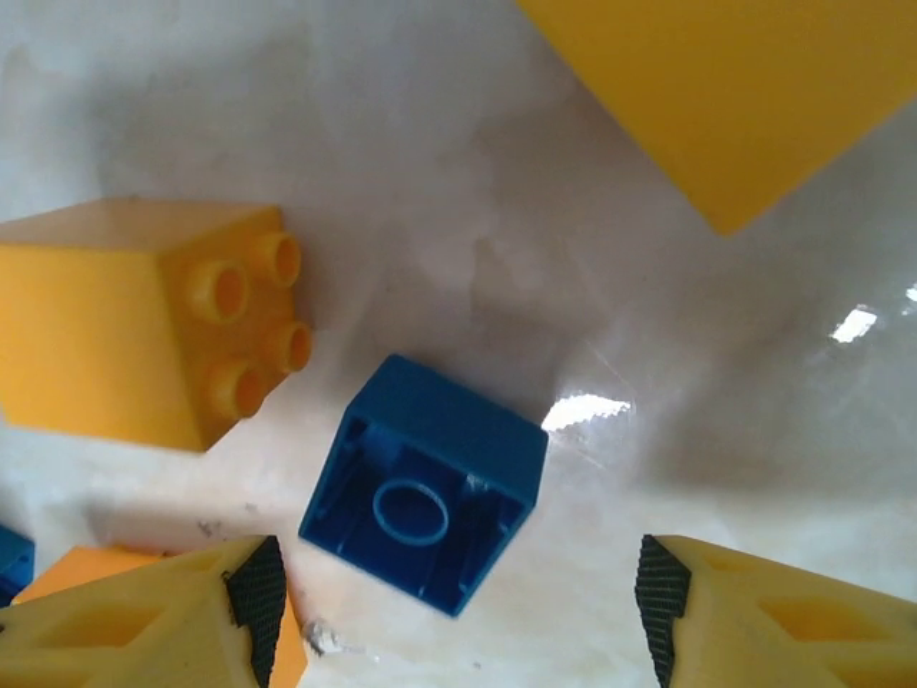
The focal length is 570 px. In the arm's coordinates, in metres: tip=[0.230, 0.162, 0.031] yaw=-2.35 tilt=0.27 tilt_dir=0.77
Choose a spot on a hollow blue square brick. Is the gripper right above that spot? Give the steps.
Hollow blue square brick: pixel (431, 473)
Spot straight below the gripper: (464, 557)
Error right in the image ~ -0.007 m
Error up in the image ~ 0.014 m
Image right, in the arm's axes = (cos(yaw), sin(yaw)) = (cos(-2.35), sin(-2.35)) = (-0.703, -0.711)
Image up, in the arm's axes = (-sin(yaw), cos(yaw)) = (0.711, -0.703)
Move = error right * image right + error up * image up = -0.007 * (-0.703, -0.711) + 0.014 * (0.711, -0.703) = (0.015, -0.005) m
Target = tip + move = (0.230, 0.162) + (0.015, -0.005) = (0.245, 0.157) m
Length of the move = sqrt(0.015**2 + (-0.005)**2) = 0.016 m
Lined up (within 0.02 m)? 0.016 < 0.02, so yes
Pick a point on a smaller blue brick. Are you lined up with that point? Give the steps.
Smaller blue brick: pixel (17, 551)
Spot straight below the gripper: (464, 557)
Error right in the image ~ -0.139 m
Error up in the image ~ -0.050 m
Image right, in the arm's axes = (cos(yaw), sin(yaw)) = (cos(-2.35), sin(-2.35)) = (-0.703, -0.711)
Image up, in the arm's axes = (-sin(yaw), cos(yaw)) = (0.711, -0.703)
Move = error right * image right + error up * image up = -0.139 * (-0.703, -0.711) + (-0.050) * (0.711, -0.703) = (0.062, 0.134) m
Target = tip + move = (0.230, 0.162) + (0.062, 0.134) = (0.292, 0.296) m
Length of the move = sqrt(0.062**2 + 0.134**2) = 0.148 m
Lined up (within 0.02 m)? 0.148 >= 0.02, so no
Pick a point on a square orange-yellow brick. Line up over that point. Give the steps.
Square orange-yellow brick: pixel (151, 328)
Spot straight below the gripper: (464, 557)
Error right in the image ~ -0.041 m
Error up in the image ~ 0.042 m
Image right, in the arm's axes = (cos(yaw), sin(yaw)) = (cos(-2.35), sin(-2.35)) = (-0.703, -0.711)
Image up, in the arm's axes = (-sin(yaw), cos(yaw)) = (0.711, -0.703)
Move = error right * image right + error up * image up = -0.041 * (-0.703, -0.711) + 0.042 * (0.711, -0.703) = (0.059, 0.000) m
Target = tip + move = (0.230, 0.162) + (0.059, 0.000) = (0.289, 0.162) m
Length of the move = sqrt(0.059**2 + 0.000**2) = 0.059 m
Lined up before moving (within 0.02 m)? 0.059 >= 0.02, so no
